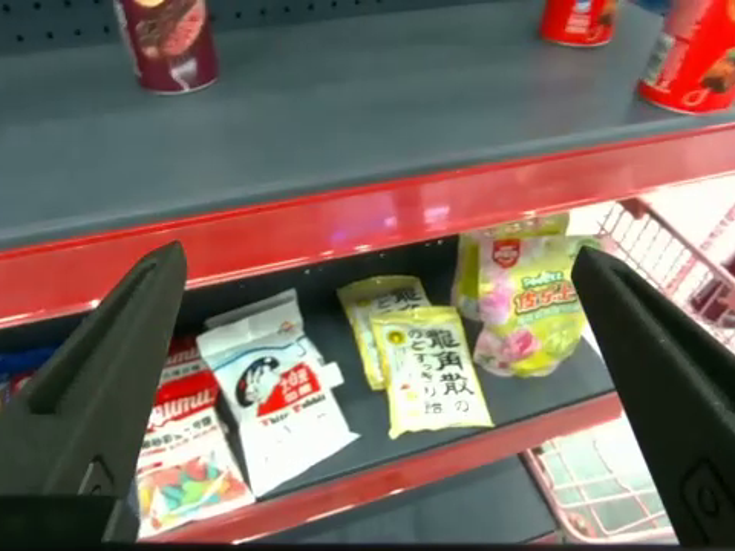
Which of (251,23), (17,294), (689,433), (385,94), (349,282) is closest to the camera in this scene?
(689,433)

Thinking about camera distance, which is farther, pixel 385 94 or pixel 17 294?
pixel 385 94

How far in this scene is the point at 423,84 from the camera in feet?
1.32

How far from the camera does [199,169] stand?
308 mm

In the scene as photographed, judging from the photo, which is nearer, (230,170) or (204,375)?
(230,170)

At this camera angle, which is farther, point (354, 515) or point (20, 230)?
point (354, 515)

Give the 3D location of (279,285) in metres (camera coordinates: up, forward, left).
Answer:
(-0.016, 0.741, 0.132)

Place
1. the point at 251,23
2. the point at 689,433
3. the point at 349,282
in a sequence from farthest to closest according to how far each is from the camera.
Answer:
the point at 349,282
the point at 251,23
the point at 689,433

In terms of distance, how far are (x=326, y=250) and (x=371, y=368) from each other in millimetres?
406

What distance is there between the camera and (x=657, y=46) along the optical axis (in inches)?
15.37

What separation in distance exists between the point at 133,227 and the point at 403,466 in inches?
18.22

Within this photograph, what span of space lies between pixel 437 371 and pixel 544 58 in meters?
0.39

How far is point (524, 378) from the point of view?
69.8cm

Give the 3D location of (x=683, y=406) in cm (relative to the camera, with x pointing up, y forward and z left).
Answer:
(-2.3, 9.0, -5.5)

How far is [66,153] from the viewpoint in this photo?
0.33 metres

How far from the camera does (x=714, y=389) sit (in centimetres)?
8.8

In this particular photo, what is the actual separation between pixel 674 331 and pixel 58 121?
403 mm

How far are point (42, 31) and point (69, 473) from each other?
519 mm

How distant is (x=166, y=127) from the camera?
1.143 ft

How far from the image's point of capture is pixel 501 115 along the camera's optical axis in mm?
365

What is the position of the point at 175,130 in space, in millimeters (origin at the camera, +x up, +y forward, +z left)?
(100, 344, 134)

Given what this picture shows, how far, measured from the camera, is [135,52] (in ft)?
1.23

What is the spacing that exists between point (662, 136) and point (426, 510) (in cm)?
79.3
